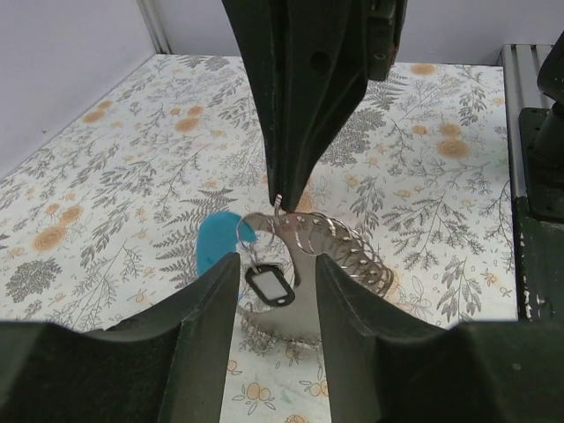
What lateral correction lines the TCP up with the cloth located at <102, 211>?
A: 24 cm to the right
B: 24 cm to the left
B
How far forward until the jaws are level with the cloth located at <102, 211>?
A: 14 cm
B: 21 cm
B
